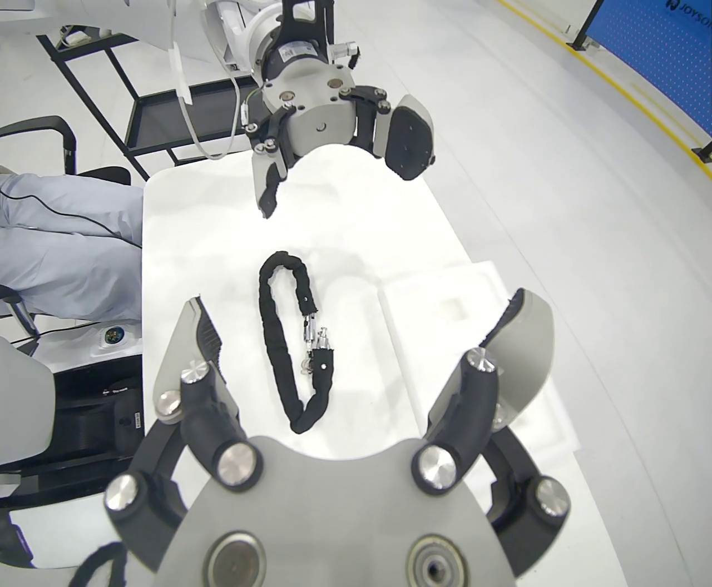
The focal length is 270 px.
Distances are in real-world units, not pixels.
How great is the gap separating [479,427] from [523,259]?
141.5cm

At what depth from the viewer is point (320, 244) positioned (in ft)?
1.696

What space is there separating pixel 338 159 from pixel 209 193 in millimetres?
293

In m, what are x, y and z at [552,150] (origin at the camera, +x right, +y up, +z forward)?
(1.276, 0.813, 1.567)

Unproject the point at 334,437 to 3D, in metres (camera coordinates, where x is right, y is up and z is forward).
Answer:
(-0.020, -0.229, 0.381)

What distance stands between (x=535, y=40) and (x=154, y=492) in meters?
3.638

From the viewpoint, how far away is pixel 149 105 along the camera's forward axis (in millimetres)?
1033

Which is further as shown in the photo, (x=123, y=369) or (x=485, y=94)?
(x=485, y=94)

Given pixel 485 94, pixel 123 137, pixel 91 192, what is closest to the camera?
pixel 91 192

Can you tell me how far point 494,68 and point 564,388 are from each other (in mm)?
2318

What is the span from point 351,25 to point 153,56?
1628 mm

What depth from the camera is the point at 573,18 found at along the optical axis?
2.262m

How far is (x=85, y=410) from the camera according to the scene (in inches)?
25.09

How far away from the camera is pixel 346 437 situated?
0.382 meters

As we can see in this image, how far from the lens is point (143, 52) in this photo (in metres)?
1.959

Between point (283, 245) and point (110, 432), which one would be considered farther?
point (110, 432)

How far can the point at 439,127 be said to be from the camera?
5.292 feet

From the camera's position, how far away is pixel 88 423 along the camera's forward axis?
2.055 ft

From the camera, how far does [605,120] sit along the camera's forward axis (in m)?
1.746

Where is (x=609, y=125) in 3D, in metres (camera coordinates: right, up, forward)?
(1.890, 1.119, 1.727)

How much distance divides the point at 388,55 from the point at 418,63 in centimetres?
24.1

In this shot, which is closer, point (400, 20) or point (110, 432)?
point (110, 432)

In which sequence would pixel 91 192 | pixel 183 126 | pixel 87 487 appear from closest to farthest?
pixel 87 487 → pixel 91 192 → pixel 183 126
